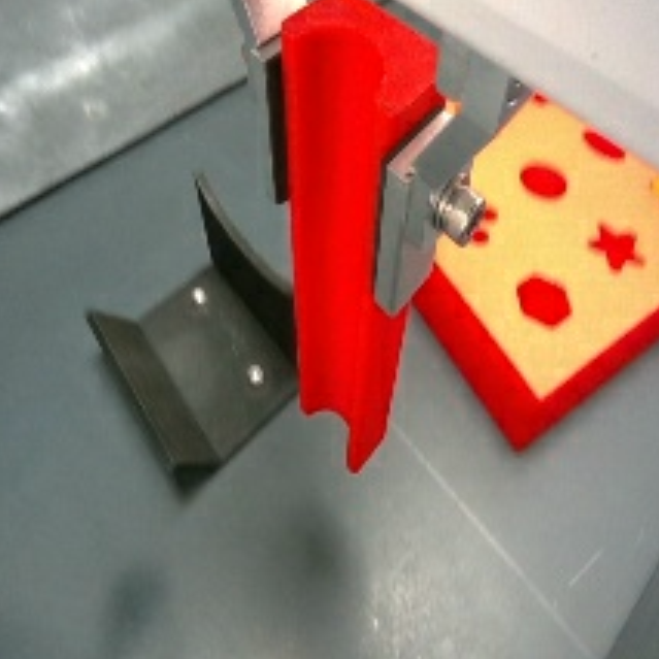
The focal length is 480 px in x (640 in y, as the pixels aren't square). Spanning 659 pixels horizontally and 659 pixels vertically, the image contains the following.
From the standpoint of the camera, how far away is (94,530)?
0.297m

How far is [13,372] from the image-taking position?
0.355 metres

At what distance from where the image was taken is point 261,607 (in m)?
0.274

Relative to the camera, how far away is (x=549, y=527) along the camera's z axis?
0.294 meters

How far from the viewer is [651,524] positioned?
11.54 inches

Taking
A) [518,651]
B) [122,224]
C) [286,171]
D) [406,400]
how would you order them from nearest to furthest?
[286,171] < [518,651] < [406,400] < [122,224]

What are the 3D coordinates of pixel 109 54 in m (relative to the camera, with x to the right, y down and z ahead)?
(-0.221, -0.208, 0.475)

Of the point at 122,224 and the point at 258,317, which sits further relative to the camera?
the point at 122,224

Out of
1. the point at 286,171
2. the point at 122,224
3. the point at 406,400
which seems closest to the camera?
the point at 286,171

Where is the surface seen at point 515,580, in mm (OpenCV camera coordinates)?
(107, 108, 280)

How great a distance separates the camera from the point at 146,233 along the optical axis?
0.425 m

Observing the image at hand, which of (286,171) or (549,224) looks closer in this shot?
(286,171)

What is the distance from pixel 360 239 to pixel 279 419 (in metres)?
0.187

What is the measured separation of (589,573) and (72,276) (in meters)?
0.411

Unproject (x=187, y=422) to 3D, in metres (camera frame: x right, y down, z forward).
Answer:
(-0.094, 0.046, 0.317)

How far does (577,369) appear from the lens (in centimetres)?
28.8

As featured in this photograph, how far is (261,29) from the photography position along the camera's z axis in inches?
5.28

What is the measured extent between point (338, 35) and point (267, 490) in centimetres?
22.8

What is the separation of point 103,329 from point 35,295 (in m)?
0.112

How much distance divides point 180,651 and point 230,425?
0.342 feet

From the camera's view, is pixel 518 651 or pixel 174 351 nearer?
pixel 518 651

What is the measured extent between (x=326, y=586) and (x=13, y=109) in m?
0.424

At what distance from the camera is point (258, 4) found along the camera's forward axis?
0.132 metres
